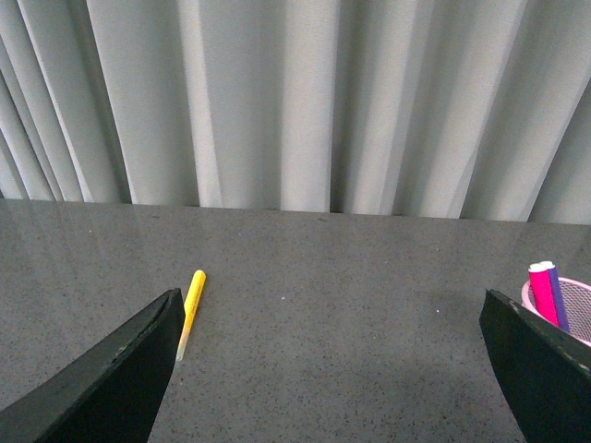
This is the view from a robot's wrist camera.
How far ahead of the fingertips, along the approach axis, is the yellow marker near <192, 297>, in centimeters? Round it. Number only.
27
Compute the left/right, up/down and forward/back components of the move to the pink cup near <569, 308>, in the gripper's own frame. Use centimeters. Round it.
right 27; down 19; forward 21
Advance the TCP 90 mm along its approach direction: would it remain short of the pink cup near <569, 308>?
yes
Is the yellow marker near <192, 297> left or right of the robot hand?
left
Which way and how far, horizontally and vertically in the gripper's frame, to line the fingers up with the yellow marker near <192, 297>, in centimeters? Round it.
left 13; down 23
